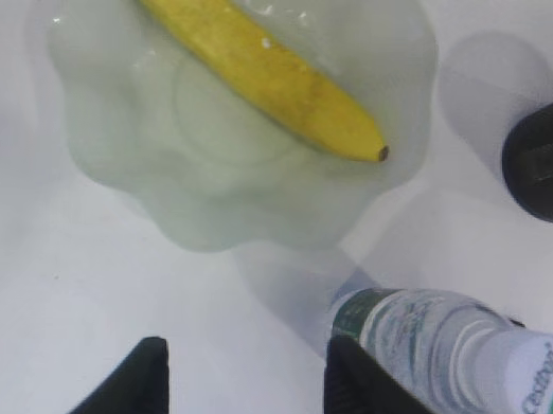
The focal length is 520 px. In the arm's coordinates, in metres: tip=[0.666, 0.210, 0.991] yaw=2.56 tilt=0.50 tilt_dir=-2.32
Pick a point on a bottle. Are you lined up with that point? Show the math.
Bottle: at (475, 367)
Where the gripper would land: (213, 328)
Error right in the picture ≈ 0.083 m
Error up in the picture ≈ -0.006 m
Picture right, in the arm's axes = (cos(yaw), sin(yaw)) = (cos(2.56), sin(2.56)) = (-0.836, 0.549)
Picture up, in the arm's axes = (-sin(yaw), cos(yaw)) = (-0.549, -0.836)
Move = error right · picture right + error up · picture up = 0.083 · (-0.836, 0.549) + (-0.006) · (-0.549, -0.836) = (-0.066, 0.051) m
Target = tip + move = (0.666, 0.210) + (-0.066, 0.051) = (0.600, 0.261) m
Length of the move = √((-0.066)² + 0.051²) = 0.083 m
Lined up (within 0.02 m)? 0.083 ≥ 0.02, so no
